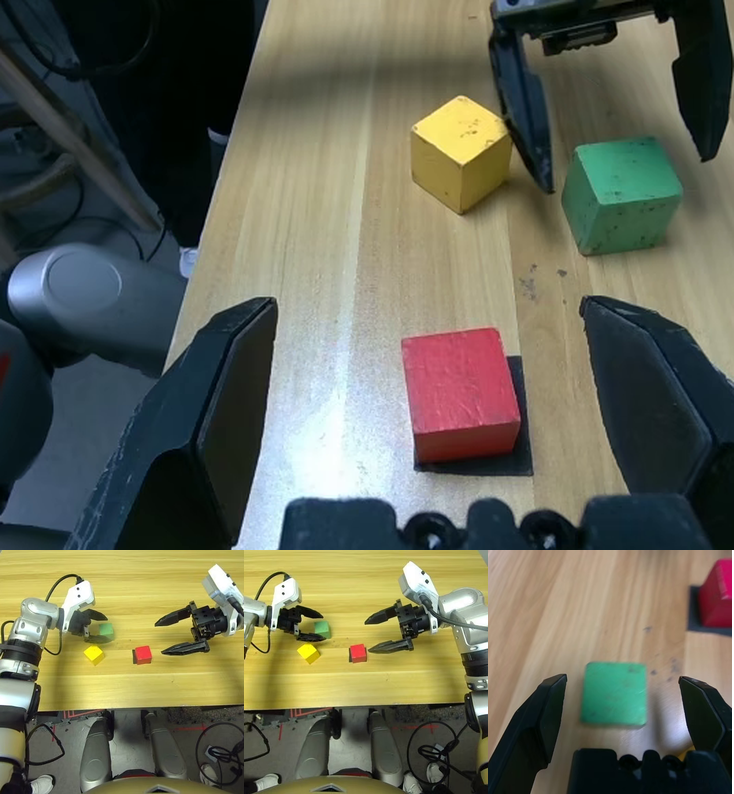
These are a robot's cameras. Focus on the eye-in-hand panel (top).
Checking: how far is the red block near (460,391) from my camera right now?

0.193 m.

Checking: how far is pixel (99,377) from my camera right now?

1.049 m.

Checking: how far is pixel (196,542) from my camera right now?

0.083 m.

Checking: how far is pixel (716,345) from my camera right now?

0.233 m.

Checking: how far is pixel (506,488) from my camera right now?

0.206 m.

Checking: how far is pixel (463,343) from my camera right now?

0.204 m.

